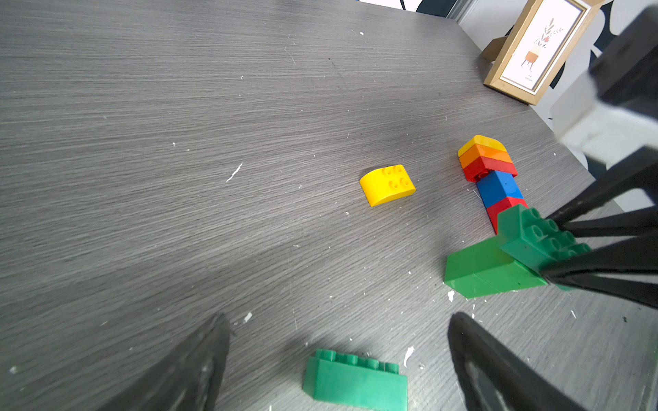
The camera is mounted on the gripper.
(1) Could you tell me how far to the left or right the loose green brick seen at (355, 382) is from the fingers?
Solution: right: 1.2 centimeters
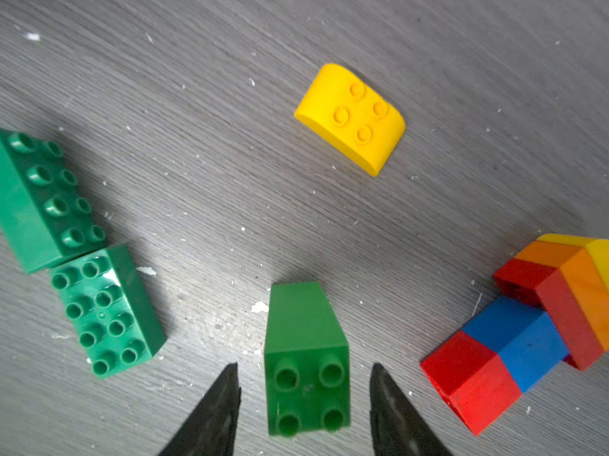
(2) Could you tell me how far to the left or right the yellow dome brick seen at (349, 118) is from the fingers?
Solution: right: 2.0 centimeters
